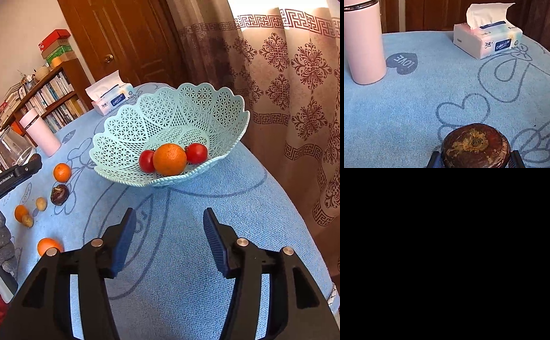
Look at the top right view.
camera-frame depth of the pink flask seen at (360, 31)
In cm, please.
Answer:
Its depth is about 25.7 cm.
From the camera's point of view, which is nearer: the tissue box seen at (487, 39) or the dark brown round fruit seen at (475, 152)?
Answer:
The dark brown round fruit is closer.
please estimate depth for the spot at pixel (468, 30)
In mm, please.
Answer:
380 mm.
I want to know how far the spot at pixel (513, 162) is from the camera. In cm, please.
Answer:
9.8 cm.
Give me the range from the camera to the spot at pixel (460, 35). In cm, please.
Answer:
Maybe 40.1 cm.
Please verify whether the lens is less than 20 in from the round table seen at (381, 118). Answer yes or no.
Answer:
yes
